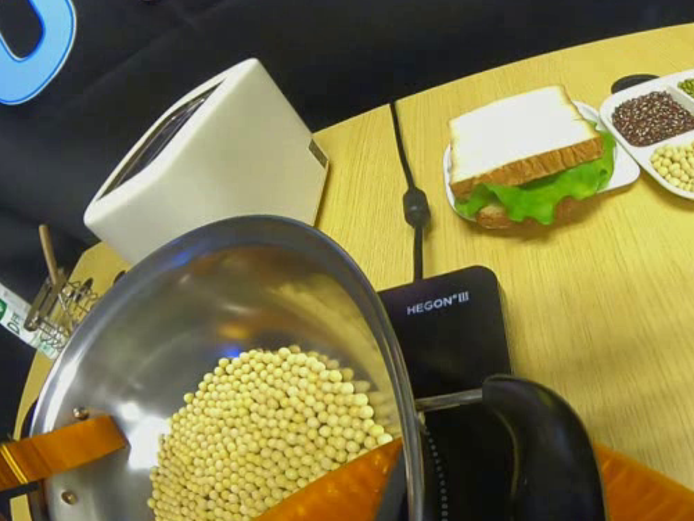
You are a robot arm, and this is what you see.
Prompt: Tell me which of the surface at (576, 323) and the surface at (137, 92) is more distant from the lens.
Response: The surface at (137, 92)

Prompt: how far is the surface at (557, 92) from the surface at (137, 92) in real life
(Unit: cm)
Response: Roughly 68.0 centimetres

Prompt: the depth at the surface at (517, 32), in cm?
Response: Roughly 55.7 centimetres

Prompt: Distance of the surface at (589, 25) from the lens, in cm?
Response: Roughly 52.5 centimetres

